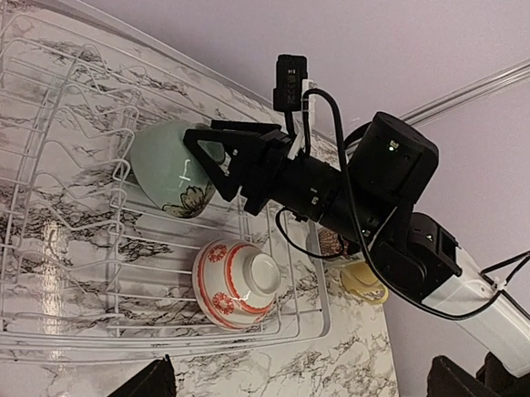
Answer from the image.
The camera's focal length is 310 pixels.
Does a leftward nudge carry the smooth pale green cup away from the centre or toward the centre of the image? away from the centre
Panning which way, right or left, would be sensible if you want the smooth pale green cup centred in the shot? left
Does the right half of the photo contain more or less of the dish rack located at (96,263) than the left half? less
